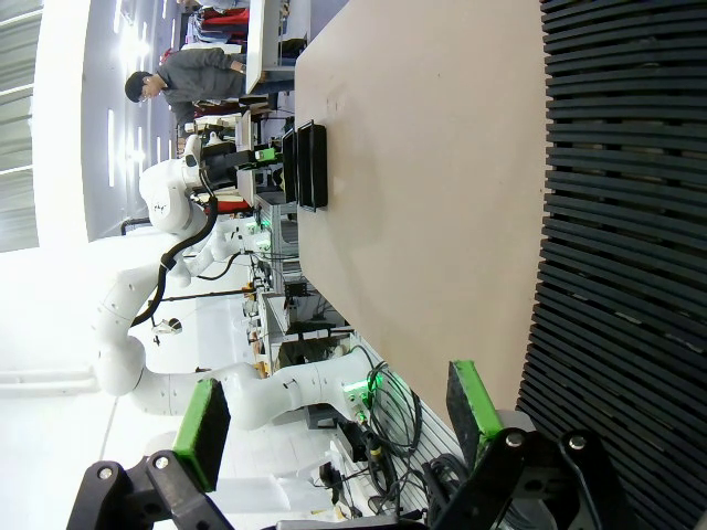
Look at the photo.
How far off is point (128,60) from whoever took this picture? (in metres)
4.471
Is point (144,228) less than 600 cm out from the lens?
Yes.
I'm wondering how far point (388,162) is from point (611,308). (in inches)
14.8
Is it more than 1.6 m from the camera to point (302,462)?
Yes.
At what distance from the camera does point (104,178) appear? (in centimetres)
397.1
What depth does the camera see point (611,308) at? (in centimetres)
20.4
